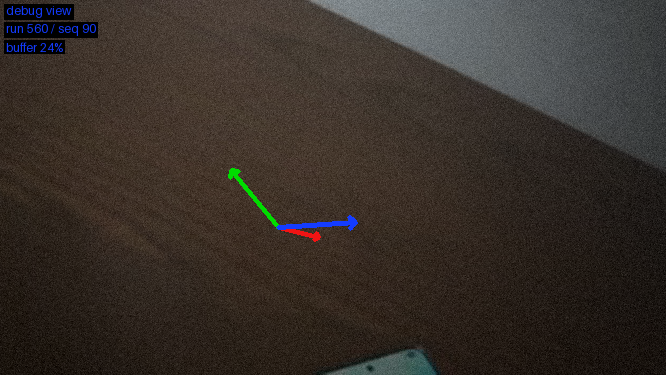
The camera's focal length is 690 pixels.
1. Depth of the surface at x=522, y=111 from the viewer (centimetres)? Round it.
62 centimetres
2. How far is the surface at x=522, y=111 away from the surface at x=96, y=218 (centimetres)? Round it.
42 centimetres
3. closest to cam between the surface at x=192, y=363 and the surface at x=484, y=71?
the surface at x=192, y=363
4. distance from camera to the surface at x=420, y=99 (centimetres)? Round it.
55 centimetres
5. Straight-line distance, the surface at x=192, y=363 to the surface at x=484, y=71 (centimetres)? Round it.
43 centimetres
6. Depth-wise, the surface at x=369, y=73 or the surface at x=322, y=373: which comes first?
the surface at x=322, y=373
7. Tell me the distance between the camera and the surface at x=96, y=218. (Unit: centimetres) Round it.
31 centimetres
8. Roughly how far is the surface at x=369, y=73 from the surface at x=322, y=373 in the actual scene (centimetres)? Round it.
30 centimetres
